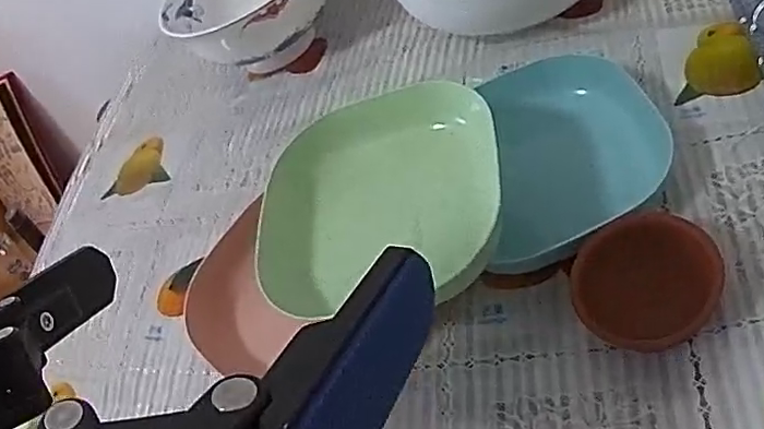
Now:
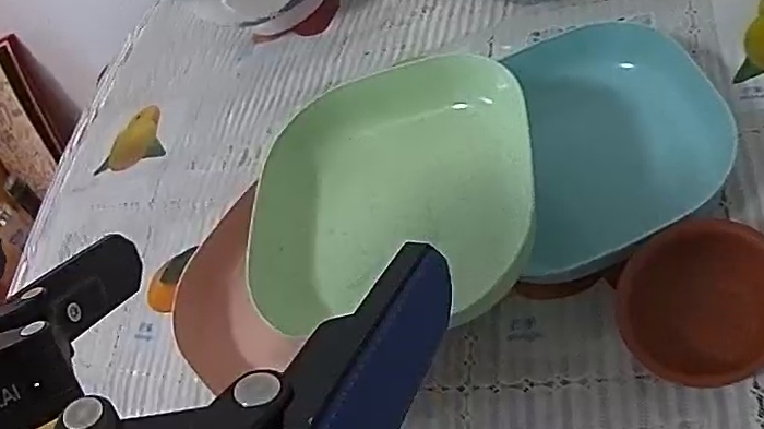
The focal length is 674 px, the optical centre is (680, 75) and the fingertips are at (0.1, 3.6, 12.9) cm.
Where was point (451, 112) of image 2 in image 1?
[431, 132]
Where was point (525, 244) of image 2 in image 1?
[488, 243]
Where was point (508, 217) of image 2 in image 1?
[477, 222]
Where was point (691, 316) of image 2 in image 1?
[633, 293]
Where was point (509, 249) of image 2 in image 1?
[479, 239]
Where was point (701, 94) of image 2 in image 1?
[644, 114]
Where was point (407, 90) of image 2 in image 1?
[392, 113]
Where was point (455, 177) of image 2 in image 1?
[434, 188]
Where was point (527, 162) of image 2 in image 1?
[495, 174]
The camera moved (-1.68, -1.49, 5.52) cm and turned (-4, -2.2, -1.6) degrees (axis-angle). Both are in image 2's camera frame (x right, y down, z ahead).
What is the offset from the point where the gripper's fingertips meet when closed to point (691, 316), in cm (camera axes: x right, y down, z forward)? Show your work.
Match in image 1: (633, 293)
Lens distortion: small
Corrected for the turn = (633, 293) rotated by (4, 2.2, 1.6) degrees = (654, 241)
Shift in y = 241 − 316 = -75 px
Pixels from centre = 241 − 75 = 166 px
Depth = (focal length × move down − pixels from centre × move ahead) / shift = (674 × (-1.49) − 166 × 5.52) / (-75) = (-1004.26 − 916.32) / (-75) = -1920.58 / (-75) = 25.6 cm
Right of the camera ≈ 0.5 cm
Down from the camera ≈ 9.6 cm
Offset = (right, down, depth) − fingertips = (0.5, 9.6, 25.6) − (0.1, 3.6, 12.9) = (0.4, 6.0, 12.7) cm
Is that point where the fingertips would close? no
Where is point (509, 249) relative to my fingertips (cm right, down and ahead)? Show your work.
Match in image 1: (479, 239)
Lens distortion: small
Corrected for the turn = (479, 239) rotated by (4, 2.2, 1.6) degrees = (506, 183)
Shift in y = 183 − 249 = -66 px
Pixels from centre = 183 − 75 = 108 px
Depth = (focal length × move down − pixels from centre × move ahead) / shift = (674 × (-1.49) − 108 × 5.52) / (-66) = (-1004.26 − 596.16) / (-66) = -1600.42 / (-66) = 24.2 cm
Right of the camera ≈ -6.4 cm
Down from the camera ≈ 6.5 cm
Offset = (right, down, depth) − fingertips = (-6.4, 6.5, 24.2) − (0.1, 3.6, 12.9) = (-6.5, 2.9, 11.3) cm
Is that point where the fingertips would close? no
